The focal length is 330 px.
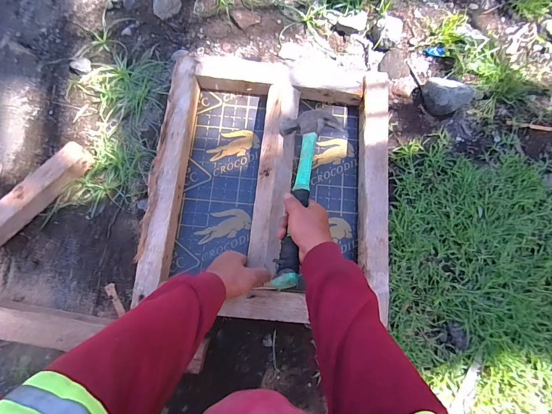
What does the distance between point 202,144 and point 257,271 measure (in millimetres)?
302

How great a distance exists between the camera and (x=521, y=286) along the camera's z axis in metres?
0.654

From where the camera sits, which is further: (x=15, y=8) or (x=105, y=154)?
(x=15, y=8)

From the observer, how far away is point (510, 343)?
2.053 feet

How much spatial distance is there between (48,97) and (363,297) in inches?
32.32

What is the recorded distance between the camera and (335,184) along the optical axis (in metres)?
0.672

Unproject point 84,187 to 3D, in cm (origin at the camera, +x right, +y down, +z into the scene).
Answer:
(-39.7, -4.1, 69.5)

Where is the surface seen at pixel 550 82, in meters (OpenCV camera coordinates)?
(0.661, -0.300, 0.792)

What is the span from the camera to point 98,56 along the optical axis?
79.7 centimetres

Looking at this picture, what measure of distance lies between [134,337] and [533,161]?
33.81 inches

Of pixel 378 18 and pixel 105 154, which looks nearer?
pixel 105 154

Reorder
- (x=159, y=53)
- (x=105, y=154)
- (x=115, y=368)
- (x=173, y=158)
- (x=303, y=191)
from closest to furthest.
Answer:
(x=115, y=368), (x=303, y=191), (x=173, y=158), (x=105, y=154), (x=159, y=53)

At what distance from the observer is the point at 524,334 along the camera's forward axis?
25.01 inches

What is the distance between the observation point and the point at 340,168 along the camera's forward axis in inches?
26.80

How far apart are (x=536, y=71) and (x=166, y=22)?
35.88 inches

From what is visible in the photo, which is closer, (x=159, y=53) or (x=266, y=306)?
(x=266, y=306)

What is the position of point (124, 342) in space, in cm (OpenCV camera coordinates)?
(-13.3, 11.9, 29.4)

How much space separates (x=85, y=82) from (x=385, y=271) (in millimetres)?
777

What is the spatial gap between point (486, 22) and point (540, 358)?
791 millimetres

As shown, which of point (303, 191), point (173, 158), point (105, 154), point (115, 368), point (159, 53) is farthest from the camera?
point (159, 53)

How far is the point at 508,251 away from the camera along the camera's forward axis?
0.666 metres

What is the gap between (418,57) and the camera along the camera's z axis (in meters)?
0.811

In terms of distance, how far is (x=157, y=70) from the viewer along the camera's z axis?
0.771 meters
